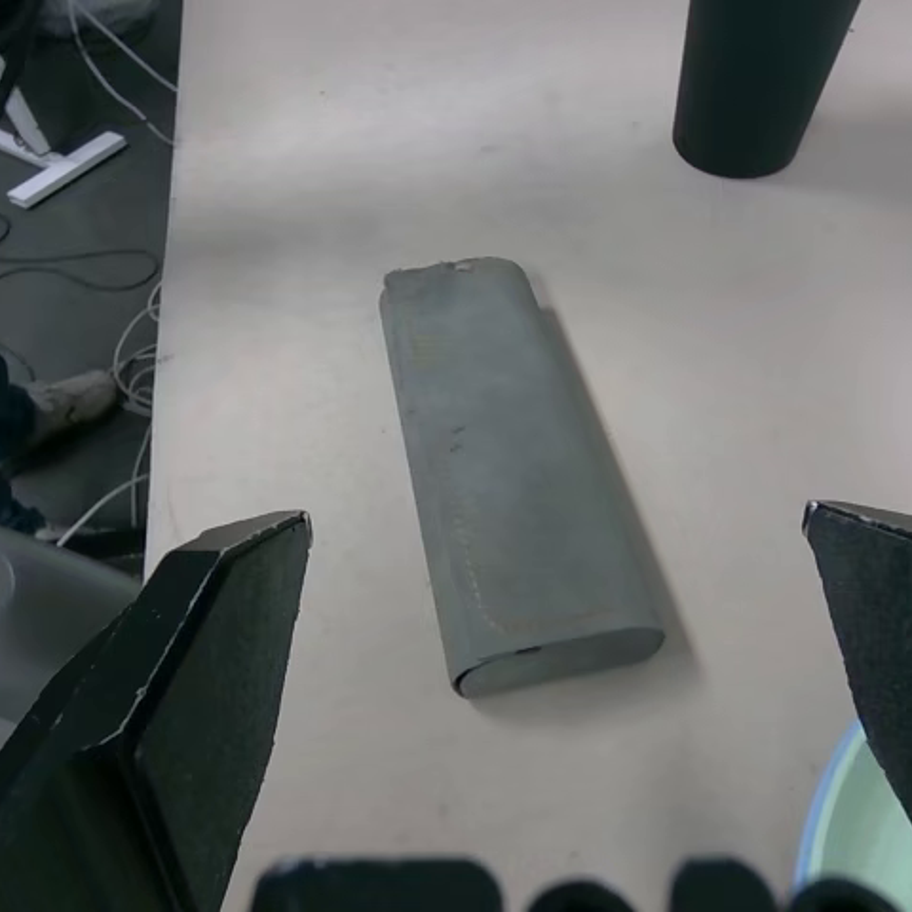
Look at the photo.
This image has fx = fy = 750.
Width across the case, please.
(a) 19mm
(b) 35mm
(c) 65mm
c

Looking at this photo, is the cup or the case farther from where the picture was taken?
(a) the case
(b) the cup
b

